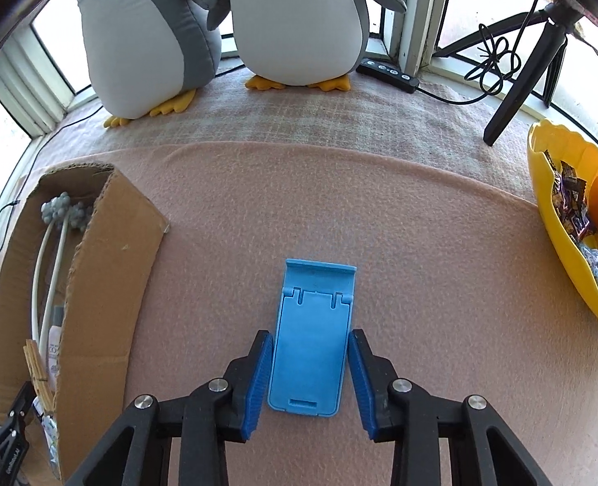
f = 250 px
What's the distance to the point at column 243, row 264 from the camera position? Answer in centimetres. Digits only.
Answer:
14.9
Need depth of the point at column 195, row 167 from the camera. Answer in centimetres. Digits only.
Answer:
18.7
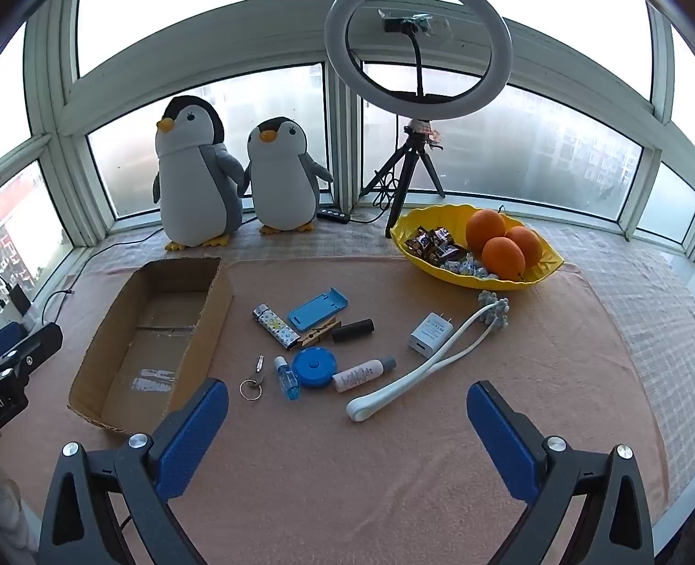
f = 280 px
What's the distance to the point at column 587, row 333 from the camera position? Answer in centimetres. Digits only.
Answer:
32.6
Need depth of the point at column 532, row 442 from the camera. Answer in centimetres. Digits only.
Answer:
6.0
